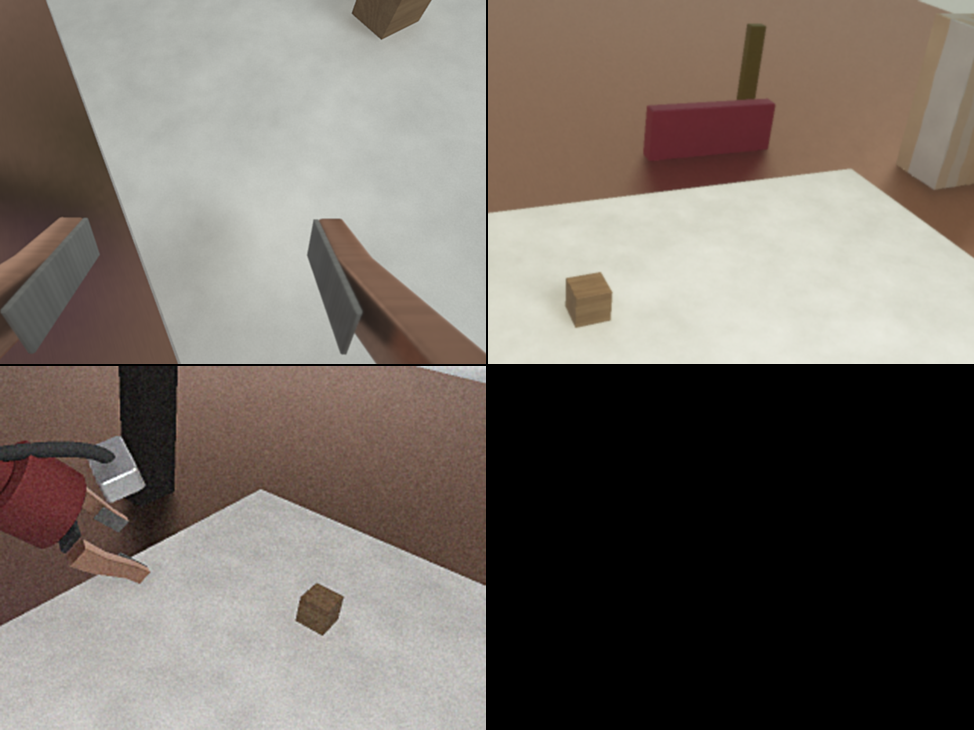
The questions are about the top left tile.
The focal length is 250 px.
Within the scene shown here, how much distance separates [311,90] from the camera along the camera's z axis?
7.00 inches

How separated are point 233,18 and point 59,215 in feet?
3.01

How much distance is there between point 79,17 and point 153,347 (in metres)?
0.77

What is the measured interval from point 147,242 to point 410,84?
20.1 centimetres

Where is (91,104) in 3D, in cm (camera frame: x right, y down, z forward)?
(-11.4, -5.8, 18.4)

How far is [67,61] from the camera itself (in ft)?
3.62

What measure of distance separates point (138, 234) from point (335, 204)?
11.7cm

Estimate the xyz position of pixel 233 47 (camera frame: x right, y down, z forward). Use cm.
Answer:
(-0.8, -10.6, 19.7)

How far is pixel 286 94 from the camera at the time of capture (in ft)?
0.58

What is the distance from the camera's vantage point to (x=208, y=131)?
0.17m

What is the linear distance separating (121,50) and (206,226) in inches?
6.52

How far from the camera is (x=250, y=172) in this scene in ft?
0.52

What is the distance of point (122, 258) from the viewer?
0.78 m

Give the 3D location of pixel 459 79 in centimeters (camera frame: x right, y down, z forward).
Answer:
(14.7, -7.0, 17.4)

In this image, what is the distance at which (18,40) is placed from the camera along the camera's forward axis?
1.18 meters

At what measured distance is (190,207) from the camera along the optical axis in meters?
0.15

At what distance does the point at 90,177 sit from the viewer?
0.89 metres
